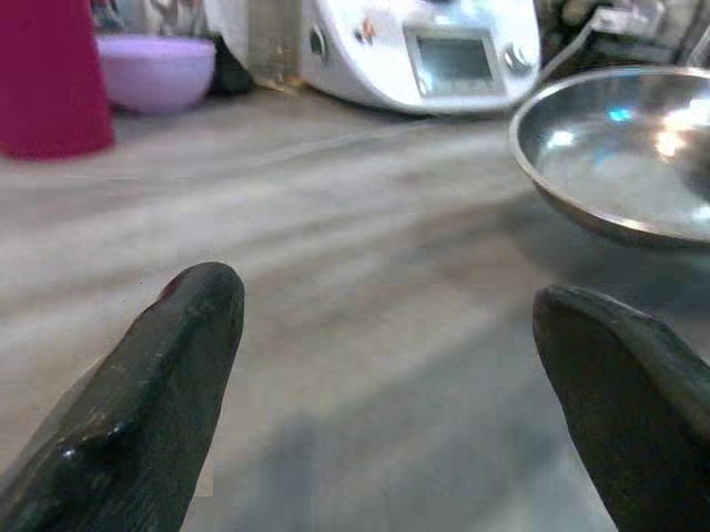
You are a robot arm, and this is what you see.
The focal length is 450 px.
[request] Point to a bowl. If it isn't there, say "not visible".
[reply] (621, 155)
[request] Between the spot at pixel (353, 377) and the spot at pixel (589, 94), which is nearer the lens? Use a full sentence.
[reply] The nearer to the camera, of the spot at pixel (589, 94) and the spot at pixel (353, 377), is the spot at pixel (353, 377).
